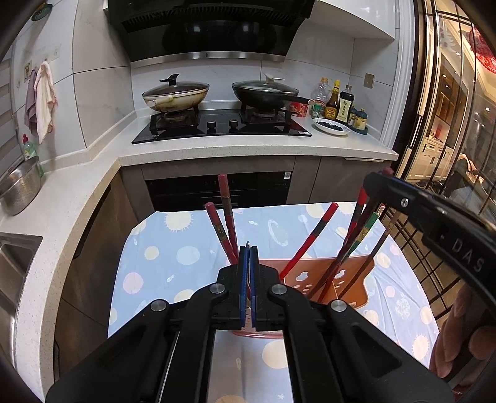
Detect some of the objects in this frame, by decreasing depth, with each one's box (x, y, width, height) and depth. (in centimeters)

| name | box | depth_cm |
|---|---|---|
| dark sauce bottle | [335, 85, 19, 41] | 85.9 |
| black gas stove | [132, 106, 179, 38] | 78.4 |
| black frying pan | [232, 86, 78, 25] | 75.5 |
| metal pot | [232, 74, 78, 37] | 71.8 |
| metal pot | [142, 74, 67, 38] | 64.2 |
| orange plastic basket | [233, 255, 141, 83] | 22.6 |
| red chopstick | [279, 203, 59, 77] | 17.8 |
| red chopstick | [218, 174, 20, 85] | 17.2 |
| red chopstick | [205, 202, 33, 62] | 16.7 |

